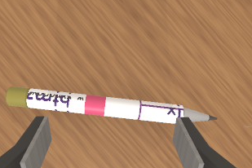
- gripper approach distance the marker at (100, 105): 1.1 centimetres
